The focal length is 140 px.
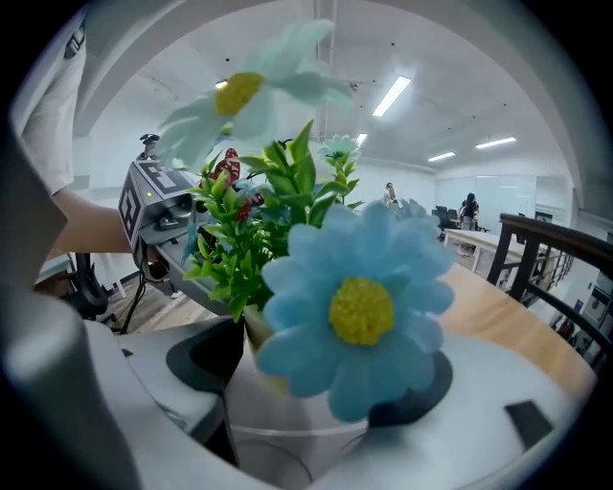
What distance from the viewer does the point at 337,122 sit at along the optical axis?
3.34 m

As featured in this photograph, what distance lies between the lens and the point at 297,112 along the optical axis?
114.14 inches

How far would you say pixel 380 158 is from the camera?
178.56 inches

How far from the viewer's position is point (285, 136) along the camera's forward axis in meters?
4.14

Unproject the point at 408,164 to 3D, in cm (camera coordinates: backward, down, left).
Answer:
(-441.2, -304.9, -391.1)

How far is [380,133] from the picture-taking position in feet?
11.95

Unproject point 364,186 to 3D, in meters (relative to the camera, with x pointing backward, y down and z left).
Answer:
(-4.749, -2.066, -2.087)

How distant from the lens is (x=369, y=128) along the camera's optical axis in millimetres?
3491

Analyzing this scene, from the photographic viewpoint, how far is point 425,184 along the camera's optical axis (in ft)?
14.40

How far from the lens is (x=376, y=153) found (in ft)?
14.46

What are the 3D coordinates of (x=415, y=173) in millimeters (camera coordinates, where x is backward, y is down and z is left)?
(-4468, -2716, -4218)

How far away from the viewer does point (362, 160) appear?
477.1 centimetres
